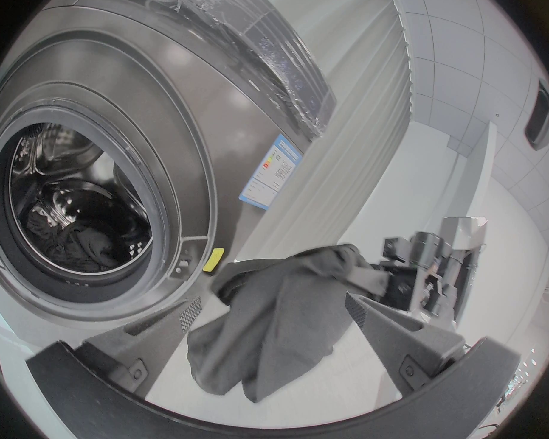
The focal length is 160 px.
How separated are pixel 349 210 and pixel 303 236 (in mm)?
804

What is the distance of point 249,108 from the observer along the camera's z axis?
15.1cm

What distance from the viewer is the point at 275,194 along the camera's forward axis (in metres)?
0.258

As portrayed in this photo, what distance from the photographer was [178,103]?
0.110 metres

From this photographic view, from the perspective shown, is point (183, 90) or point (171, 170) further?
point (171, 170)

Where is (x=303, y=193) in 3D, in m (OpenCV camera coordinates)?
(0.196, -0.176, 1.018)

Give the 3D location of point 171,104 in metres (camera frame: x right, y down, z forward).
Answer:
(-0.097, -0.110, 0.107)

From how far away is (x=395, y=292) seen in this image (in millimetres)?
136

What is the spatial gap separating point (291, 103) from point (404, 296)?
0.262m

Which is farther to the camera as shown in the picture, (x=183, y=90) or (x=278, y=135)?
(x=278, y=135)

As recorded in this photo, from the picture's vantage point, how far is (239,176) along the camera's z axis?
0.198 meters

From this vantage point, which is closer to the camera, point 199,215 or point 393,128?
point 199,215

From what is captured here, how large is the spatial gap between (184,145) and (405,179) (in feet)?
8.627

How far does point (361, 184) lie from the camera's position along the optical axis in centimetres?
158.0

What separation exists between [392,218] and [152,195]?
8.186 feet

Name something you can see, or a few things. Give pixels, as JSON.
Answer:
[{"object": "hanging garment", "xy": [276, 330]}]

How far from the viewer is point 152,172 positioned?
0.137 meters

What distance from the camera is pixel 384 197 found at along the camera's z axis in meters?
1.952
